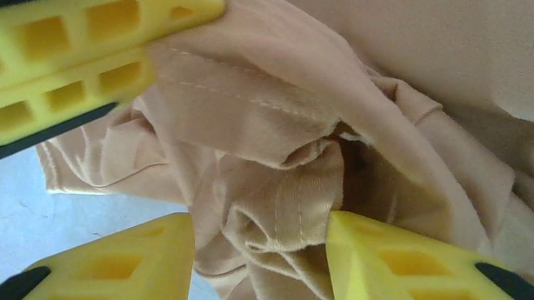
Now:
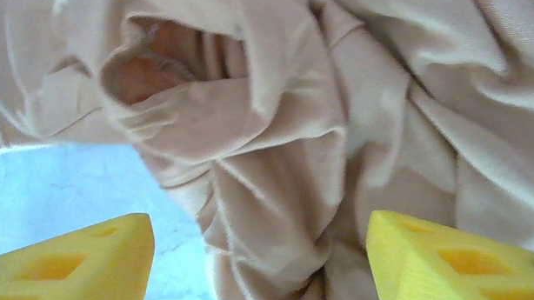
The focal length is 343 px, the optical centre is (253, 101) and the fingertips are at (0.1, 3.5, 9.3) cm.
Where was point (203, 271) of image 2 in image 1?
out of view
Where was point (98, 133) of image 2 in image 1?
[150, 188]
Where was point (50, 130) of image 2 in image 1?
[104, 180]
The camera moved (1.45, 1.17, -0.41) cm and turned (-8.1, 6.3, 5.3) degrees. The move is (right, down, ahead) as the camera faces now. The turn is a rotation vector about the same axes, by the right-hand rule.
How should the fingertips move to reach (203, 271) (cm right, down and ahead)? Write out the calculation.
Same point in image 1: out of view, so can't triangulate
Estimated depth: about 19.7 cm
Right of the camera = (x - centre x) * depth / focal length = (203 - 253) * 19.7 / 343 = -2.9 cm
Down from the camera = (y - centre y) * depth / focal length = (271 - 101) * 19.7 / 343 = 9.8 cm
Offset = (right, down, depth) - fingertips = (-2.9, 9.8, 19.7) - (0.1, 3.5, 9.3) = (-3.0, 6.3, 10.4) cm
Between the fingers? no
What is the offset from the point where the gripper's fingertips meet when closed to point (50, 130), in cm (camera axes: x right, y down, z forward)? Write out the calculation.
Same point in image 1: (104, 180)
Lens distortion: small
Corrected for the turn = (104, 180) rotated by (8.1, -6.3, -5.3) degrees = (67, 149)
Disparity in y = 149 - 130 = 19 px
Pixels from centre = 149 - 101 = 48 px
Depth = (focal length * move down - pixels from centre * move ahead) / disparity = (343 * 1.17 - 48 * (-0.41)) / 19 = (401.31 - (-19.68)) / 19 = 420.99 / 19 = 22.2 cm
Right of the camera: about -13.3 cm
Down from the camera: about 1.9 cm
Offset = (right, down, depth) - fingertips = (-13.3, 1.9, 22.2) - (0.1, 3.5, 9.3) = (-13.4, -1.6, 12.9) cm
Between the fingers? no
